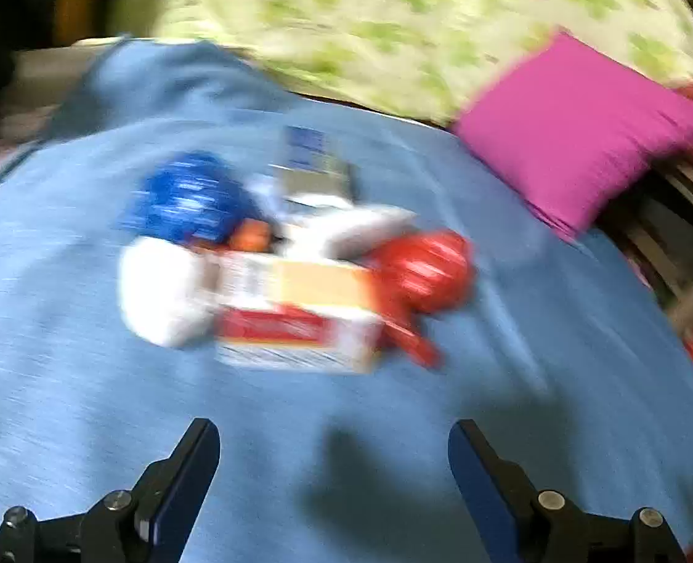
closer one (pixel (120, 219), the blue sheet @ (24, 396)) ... The blue sheet @ (24, 396).
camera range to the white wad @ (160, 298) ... 0.177m.
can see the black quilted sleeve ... False.
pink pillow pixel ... (579, 132)
